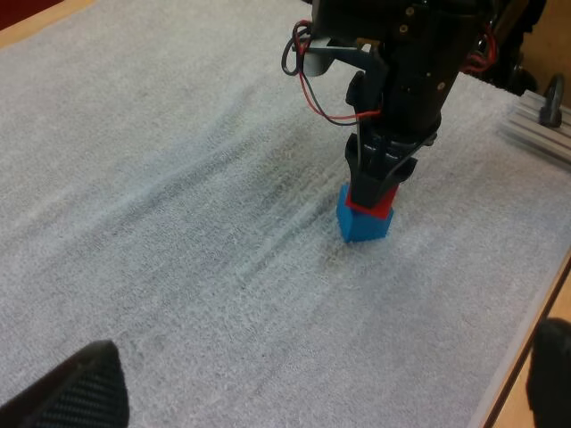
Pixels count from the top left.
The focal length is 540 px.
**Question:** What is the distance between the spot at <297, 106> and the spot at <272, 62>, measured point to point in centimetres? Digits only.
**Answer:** 8.7

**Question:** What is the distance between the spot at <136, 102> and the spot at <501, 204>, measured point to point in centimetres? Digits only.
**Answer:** 40.5

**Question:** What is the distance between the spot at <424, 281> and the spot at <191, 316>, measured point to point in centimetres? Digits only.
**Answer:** 20.4

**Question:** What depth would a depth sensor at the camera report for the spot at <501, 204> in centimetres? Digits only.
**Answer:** 54.6

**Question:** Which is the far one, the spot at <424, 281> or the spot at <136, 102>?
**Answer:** spot at <136, 102>

